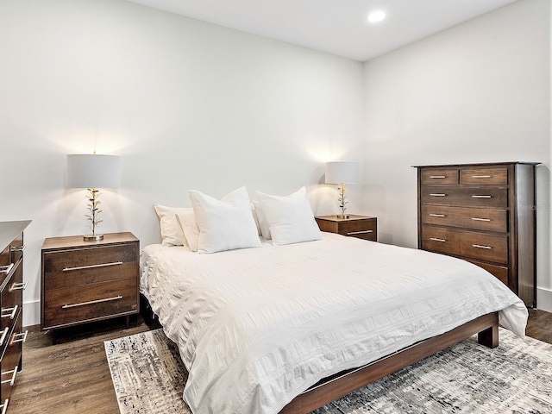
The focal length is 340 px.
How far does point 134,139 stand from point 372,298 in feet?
8.32

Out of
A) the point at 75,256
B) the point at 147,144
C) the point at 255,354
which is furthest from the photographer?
the point at 147,144

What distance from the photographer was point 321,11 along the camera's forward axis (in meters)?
3.31

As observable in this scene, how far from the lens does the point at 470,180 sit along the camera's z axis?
124 inches

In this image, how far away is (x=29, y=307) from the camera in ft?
9.18

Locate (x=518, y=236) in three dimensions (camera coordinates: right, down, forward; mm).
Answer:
(2041, 250, 2877)

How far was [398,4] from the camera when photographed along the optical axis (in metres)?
3.20

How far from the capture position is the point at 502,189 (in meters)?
2.91

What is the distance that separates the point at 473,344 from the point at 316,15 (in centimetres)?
317

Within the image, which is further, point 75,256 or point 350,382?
point 75,256

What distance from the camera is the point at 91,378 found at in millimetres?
2027

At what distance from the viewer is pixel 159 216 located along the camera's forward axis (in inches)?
127

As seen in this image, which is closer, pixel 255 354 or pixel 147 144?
pixel 255 354

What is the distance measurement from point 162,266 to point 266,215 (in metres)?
1.14

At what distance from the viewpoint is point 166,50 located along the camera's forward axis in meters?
3.29

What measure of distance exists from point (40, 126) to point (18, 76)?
40 centimetres

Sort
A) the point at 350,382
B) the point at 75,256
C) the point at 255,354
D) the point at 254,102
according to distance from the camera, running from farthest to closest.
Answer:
the point at 254,102, the point at 75,256, the point at 350,382, the point at 255,354

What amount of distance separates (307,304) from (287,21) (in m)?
3.02

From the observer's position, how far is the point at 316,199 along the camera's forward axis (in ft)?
14.4

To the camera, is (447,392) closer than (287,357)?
No

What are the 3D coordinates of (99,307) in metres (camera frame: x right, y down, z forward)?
(-1.32, 0.75, 2.57)

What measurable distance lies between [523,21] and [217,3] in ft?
9.15

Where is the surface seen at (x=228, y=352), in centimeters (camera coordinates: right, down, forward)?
(-19, 59, 139)
